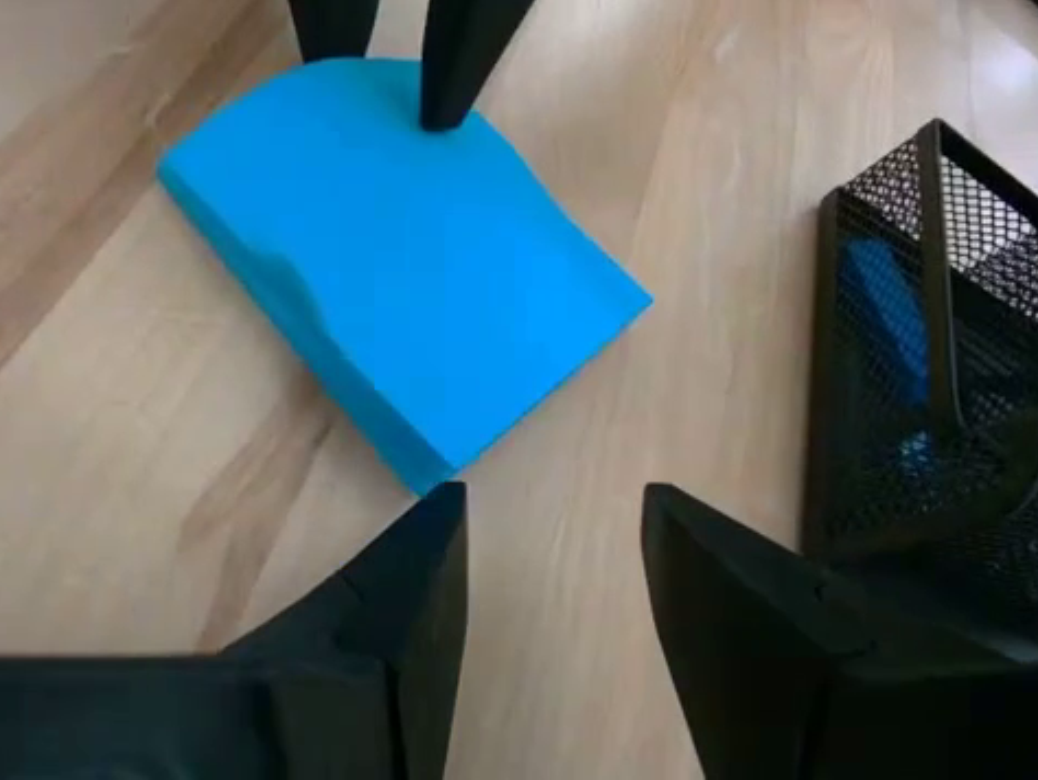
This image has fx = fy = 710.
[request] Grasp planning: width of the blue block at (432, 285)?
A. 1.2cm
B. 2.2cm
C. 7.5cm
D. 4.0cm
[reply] C
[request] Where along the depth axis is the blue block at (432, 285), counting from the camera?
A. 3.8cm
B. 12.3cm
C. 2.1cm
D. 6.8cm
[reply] B
